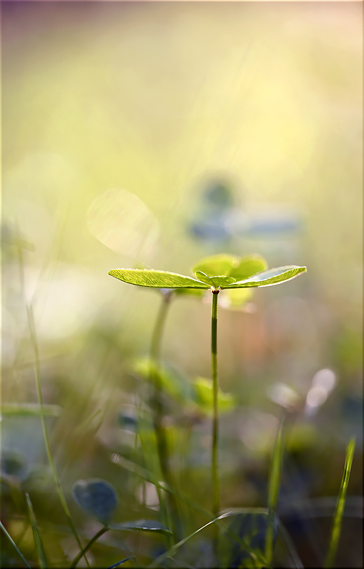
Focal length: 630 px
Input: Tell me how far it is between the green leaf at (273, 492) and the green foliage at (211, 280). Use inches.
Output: 1.6 in
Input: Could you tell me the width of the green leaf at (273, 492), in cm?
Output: 0.2 cm
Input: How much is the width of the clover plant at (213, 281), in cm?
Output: 3.1 cm
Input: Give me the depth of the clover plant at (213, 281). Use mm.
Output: 98 mm
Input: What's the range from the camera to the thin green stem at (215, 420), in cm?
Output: 10.4 cm
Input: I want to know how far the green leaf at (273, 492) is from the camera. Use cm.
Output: 11.1 cm
